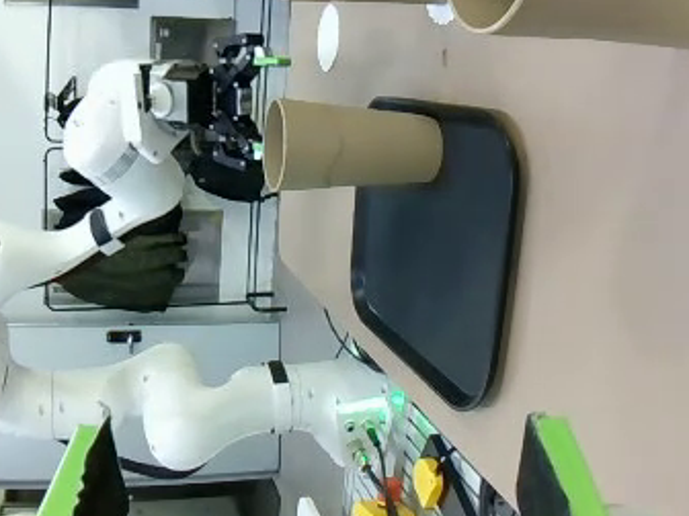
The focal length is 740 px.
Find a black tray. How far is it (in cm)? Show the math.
Pixel: (435, 246)
Opposite edges: (418, 374), (451, 108)
Size in pixels = sqrt((451 - 418)^2 + (374 - 108)^2) = 268 px
Physical size: about 26.4 cm
Depth = focal length * physical size / size in pixels = 740 * 26.4 / 268 = 72.9 cm
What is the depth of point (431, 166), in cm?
69.4
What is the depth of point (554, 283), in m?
0.522
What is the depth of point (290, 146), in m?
0.636
